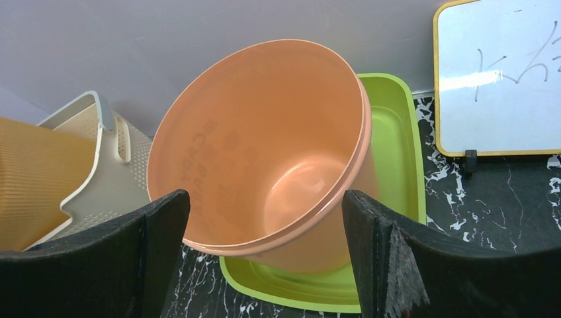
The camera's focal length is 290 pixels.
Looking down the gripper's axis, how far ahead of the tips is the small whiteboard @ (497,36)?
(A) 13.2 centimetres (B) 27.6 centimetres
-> (B)
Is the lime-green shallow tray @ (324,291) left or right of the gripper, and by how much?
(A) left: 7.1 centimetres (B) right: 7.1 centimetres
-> (B)
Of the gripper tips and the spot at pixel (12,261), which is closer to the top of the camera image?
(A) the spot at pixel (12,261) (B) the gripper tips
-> (B)
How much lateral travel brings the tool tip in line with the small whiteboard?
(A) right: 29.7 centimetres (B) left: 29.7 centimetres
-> (A)
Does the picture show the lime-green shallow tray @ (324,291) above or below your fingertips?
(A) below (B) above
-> (A)
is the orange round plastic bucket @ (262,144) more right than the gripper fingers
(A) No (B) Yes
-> (A)
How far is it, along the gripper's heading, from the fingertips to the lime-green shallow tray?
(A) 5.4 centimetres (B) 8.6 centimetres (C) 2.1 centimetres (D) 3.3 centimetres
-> (D)
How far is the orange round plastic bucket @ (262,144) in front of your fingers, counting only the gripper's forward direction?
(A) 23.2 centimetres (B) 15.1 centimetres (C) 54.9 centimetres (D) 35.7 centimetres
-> (A)
